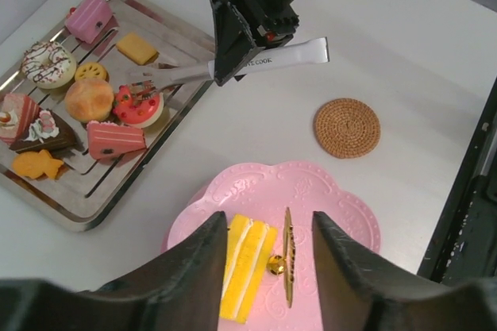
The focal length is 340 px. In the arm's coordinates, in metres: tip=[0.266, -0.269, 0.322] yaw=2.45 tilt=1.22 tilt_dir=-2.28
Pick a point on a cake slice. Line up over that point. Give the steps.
Cake slice: at (251, 236)
Going straight down, the gripper lands at: (264, 246)
Error right in the image ≈ -0.009 m
Error up in the image ≈ 0.006 m
Image right, in the arm's axes = (cos(yaw), sin(yaw)) = (cos(2.45), sin(2.45)) = (-0.770, 0.638)
Image up, in the arm's axes = (-sin(yaw), cos(yaw)) = (-0.638, -0.770)
Move = error right × image right + error up × image up = -0.009 × (-0.770, 0.638) + 0.006 × (-0.638, -0.770) = (0.003, -0.010) m
Goal = tip + move = (0.266, -0.269) + (0.003, -0.010) = (0.269, -0.279) m
Length of the move = √(0.003² + (-0.010)²) = 0.010 m
Lined up already (within 0.02 m)? 0.010 < 0.02, so yes
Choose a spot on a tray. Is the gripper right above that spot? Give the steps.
Tray: at (76, 199)
Going straight down, the gripper lands at: (264, 246)
Error right in the image ≈ -0.248 m
Error up in the image ≈ 0.092 m
Image right, in the arm's axes = (cos(yaw), sin(yaw)) = (cos(2.45), sin(2.45)) = (-0.770, 0.638)
Image up, in the arm's axes = (-sin(yaw), cos(yaw)) = (-0.638, -0.770)
Move = error right × image right + error up × image up = -0.248 × (-0.770, 0.638) + 0.092 × (-0.638, -0.770) = (0.132, -0.229) m
Goal = tip + move = (0.266, -0.269) + (0.132, -0.229) = (0.398, -0.498) m
Length of the move = √(0.132² + (-0.229)²) = 0.264 m
Lined up (within 0.02 m)? 0.264 ≥ 0.02, so no
